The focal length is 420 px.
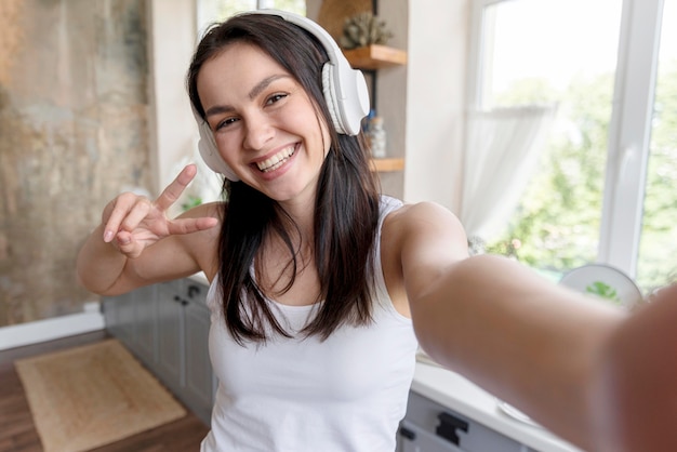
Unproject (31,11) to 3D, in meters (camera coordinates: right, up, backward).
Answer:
(-2.13, 1.49, -2.95)

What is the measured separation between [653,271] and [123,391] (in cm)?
273

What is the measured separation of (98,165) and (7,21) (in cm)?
108

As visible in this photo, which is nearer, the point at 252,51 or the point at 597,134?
the point at 252,51

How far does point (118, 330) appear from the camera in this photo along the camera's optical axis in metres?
3.27

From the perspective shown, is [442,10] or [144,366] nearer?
[442,10]

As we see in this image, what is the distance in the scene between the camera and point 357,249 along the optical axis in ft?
2.41

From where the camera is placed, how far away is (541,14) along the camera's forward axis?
1475 millimetres

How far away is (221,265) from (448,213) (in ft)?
1.47

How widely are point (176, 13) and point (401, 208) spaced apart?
3350 millimetres

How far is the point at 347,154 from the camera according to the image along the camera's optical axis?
2.62 feet

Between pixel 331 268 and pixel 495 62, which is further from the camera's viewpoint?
pixel 495 62

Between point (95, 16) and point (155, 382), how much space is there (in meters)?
2.70

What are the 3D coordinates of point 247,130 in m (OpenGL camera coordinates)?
(-0.14, 0.15, -0.66)

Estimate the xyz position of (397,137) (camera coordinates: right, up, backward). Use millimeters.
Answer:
(227, 339, -1630)

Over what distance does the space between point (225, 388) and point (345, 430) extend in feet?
0.77

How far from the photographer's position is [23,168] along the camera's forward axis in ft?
9.92

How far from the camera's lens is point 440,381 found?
3.61 ft

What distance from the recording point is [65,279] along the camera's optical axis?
328 cm

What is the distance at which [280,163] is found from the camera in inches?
26.5

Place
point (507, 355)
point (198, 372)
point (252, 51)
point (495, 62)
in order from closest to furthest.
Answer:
point (507, 355) < point (252, 51) < point (495, 62) < point (198, 372)

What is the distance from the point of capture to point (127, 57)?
3328 millimetres

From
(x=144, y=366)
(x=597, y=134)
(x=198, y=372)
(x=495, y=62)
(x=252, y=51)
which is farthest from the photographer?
(x=144, y=366)
